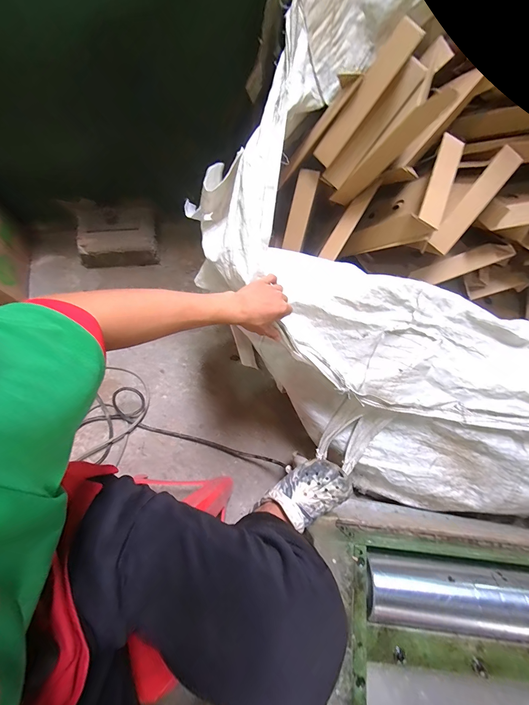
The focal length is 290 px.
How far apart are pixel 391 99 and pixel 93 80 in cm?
84.8

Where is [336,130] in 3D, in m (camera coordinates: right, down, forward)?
(0.150, -0.465, 0.615)

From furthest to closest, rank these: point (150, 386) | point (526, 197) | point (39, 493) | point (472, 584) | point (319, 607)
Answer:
point (150, 386), point (526, 197), point (472, 584), point (319, 607), point (39, 493)

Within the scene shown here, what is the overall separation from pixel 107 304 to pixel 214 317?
0.141m

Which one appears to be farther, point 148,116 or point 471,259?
point 148,116

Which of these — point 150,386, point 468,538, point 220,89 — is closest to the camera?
point 468,538

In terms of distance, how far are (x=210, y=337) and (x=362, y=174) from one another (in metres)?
0.722

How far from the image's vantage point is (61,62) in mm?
750

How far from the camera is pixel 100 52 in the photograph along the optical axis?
819 millimetres

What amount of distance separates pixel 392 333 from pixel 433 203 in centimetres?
27.8

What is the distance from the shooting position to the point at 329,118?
0.615m

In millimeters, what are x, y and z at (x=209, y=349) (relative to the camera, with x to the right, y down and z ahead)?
(-210, -12, 1112)

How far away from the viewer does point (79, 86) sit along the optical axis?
2.767ft

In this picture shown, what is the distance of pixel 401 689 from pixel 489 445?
0.524m

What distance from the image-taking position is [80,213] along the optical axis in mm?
1208

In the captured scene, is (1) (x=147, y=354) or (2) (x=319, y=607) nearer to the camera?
(2) (x=319, y=607)

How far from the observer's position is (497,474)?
0.751 metres

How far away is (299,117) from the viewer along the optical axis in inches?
27.07

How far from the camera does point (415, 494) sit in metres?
0.840

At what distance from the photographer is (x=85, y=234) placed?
1.222m

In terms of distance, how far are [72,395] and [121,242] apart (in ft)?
3.858

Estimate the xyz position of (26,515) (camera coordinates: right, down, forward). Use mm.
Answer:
(-150, 103, 185)

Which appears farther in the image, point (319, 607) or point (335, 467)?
point (335, 467)
